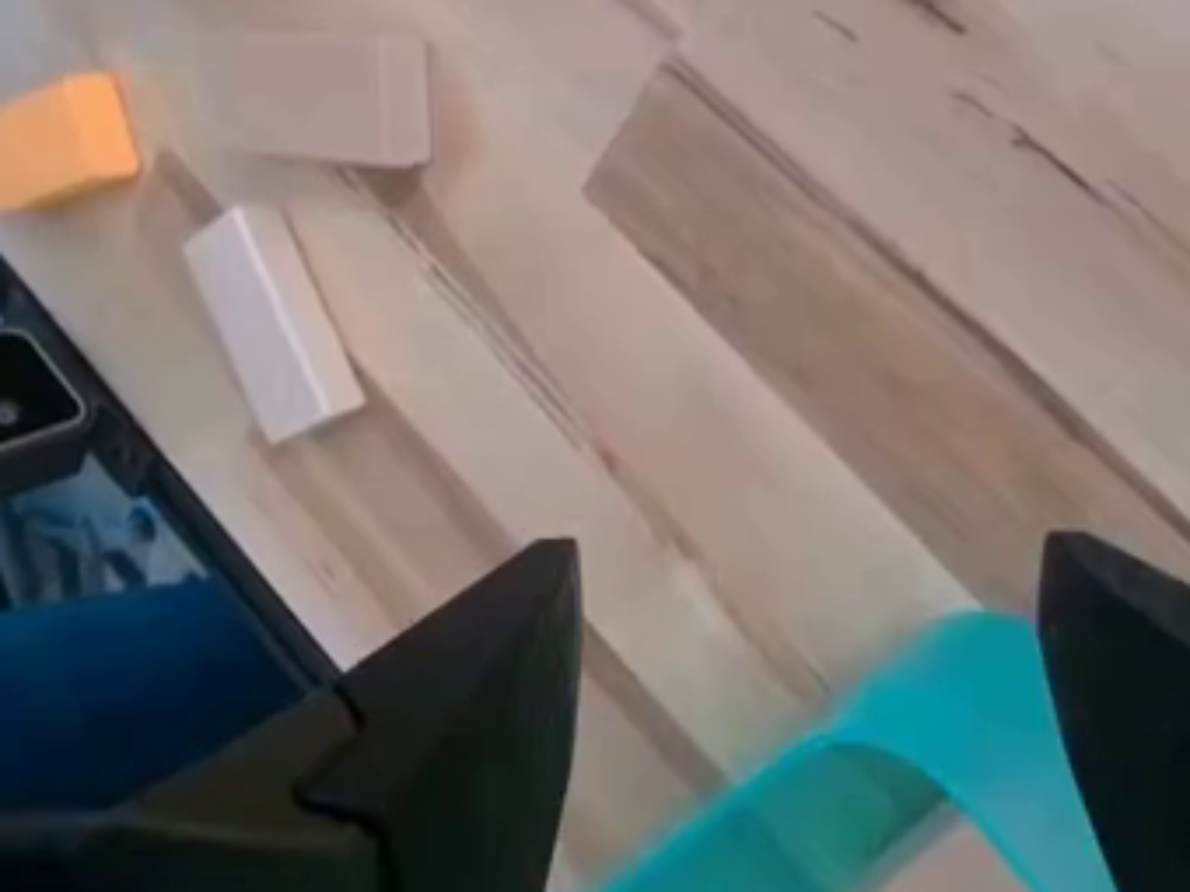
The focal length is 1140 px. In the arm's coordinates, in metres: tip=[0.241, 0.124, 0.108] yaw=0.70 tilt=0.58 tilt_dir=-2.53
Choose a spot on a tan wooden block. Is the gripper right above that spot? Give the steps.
Tan wooden block: pixel (253, 281)
Where the gripper would land: (1136, 325)
Gap right in the image ≈ -0.218 m
Gap up in the image ≈ -0.014 m, after correcting for the viewing angle (in raw pixels, the point is above the landing spot)
Image right, in the arm's axes = (cos(yaw), sin(yaw)) = (cos(0.70), sin(0.70)) = (0.765, 0.644)
Image up, in the arm's axes = (-sin(yaw), cos(yaw)) = (-0.644, 0.765)
Move = gap right * image right + gap up * image up = -0.218 * (0.765, 0.644) + (-0.014) * (-0.644, 0.765) = (-0.158, -0.151) m
Target = tip + move = (0.241, 0.124) + (-0.158, -0.151) = (0.083, -0.027) m
Distance to move = sqrt((-0.158)^2 + (-0.151)^2) = 0.219 m
Lined up (within 0.02 m)? 0.219 >= 0.02, so no
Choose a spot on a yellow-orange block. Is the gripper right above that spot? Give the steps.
Yellow-orange block: pixel (50, 141)
Where the gripper would land: (1136, 325)
Gap right in the image ≈ -0.302 m
Gap up in the image ≈ 0.018 m
Image right, in the arm's axes = (cos(yaw), sin(yaw)) = (cos(0.70), sin(0.70)) = (0.765, 0.644)
Image up, in the arm's axes = (-sin(yaw), cos(yaw)) = (-0.644, 0.765)
Move = gap right * image right + gap up * image up = -0.302 * (0.765, 0.644) + 0.018 * (-0.644, 0.765) = (-0.243, -0.181) m
Target = tip + move = (0.241, 0.124) + (-0.243, -0.181) = (-0.002, -0.057) m
Distance to move = sqrt((-0.243)^2 + (-0.181)^2) = 0.303 m
Lined up (within 0.02 m)? 0.303 >= 0.02, so no
